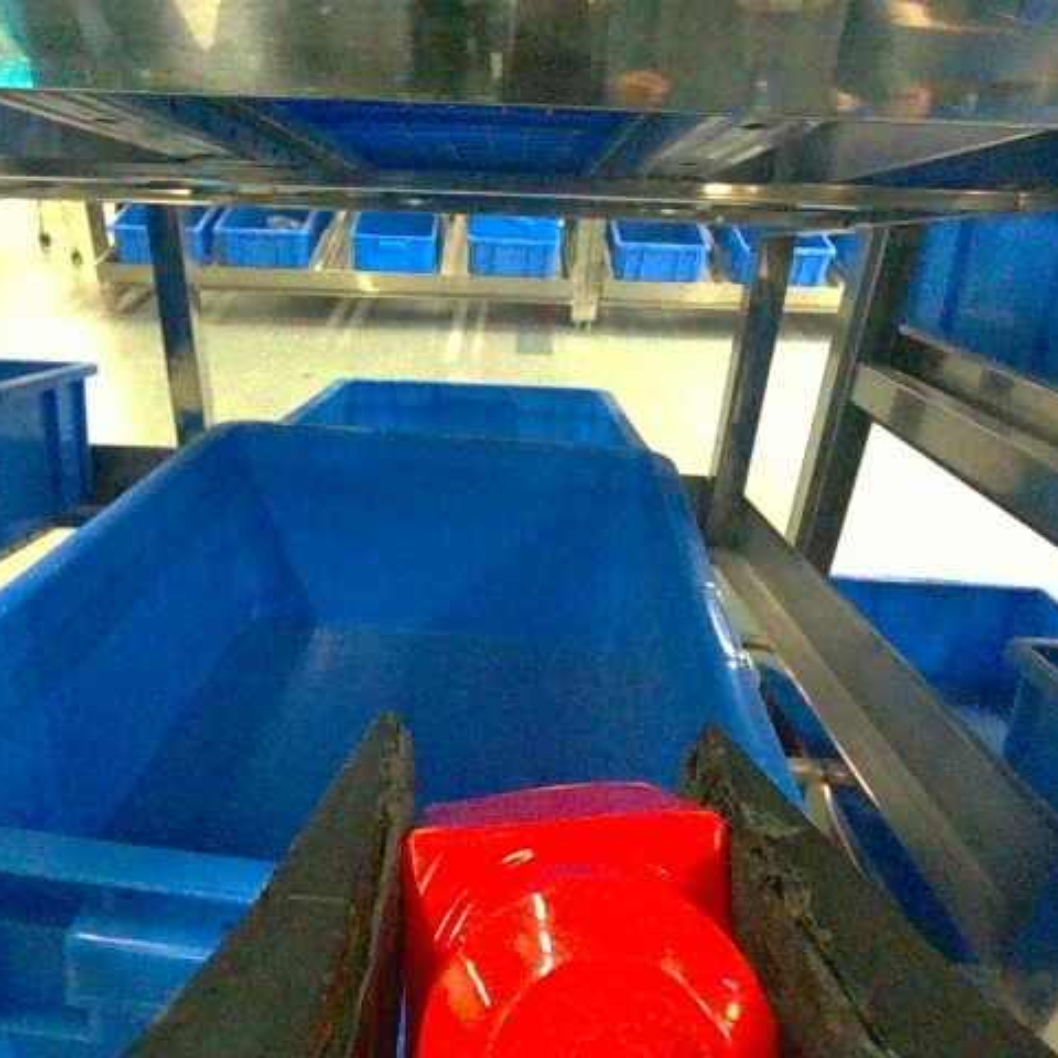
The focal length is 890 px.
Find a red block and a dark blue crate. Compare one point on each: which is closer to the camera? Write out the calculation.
Red block: pixel (569, 920), depth ~ 6.8 cm
Dark blue crate: pixel (5, 468), depth ~ 90.9 cm
Compare the depths: 6.8 < 90.9
Closer: red block
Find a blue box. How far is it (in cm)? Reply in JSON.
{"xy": [153, 761], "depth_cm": 52.5}
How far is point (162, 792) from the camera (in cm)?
50.4
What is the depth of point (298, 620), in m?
0.687
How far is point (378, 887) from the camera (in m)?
0.074
